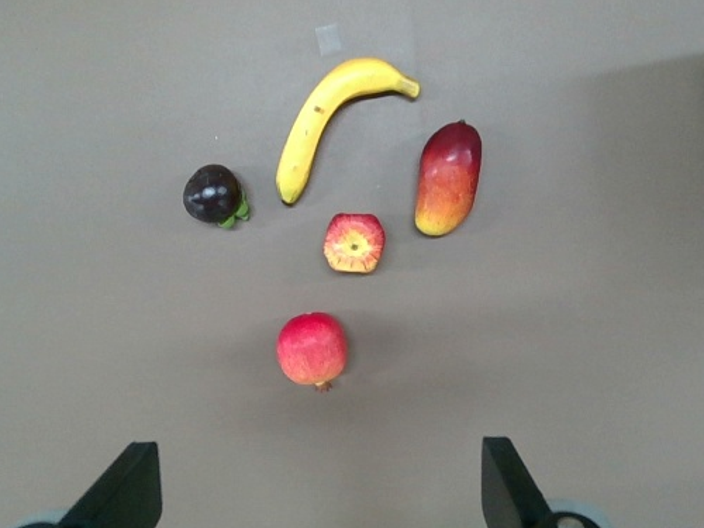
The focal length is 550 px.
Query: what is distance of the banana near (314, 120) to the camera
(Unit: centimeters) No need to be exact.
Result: ~56 centimeters
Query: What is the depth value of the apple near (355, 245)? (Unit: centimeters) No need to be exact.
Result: ~56 centimeters
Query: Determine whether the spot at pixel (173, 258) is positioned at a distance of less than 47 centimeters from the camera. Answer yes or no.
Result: no
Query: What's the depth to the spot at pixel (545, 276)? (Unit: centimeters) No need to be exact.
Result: ~62 centimeters
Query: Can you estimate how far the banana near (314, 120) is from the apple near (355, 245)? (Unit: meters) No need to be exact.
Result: ~0.14 meters
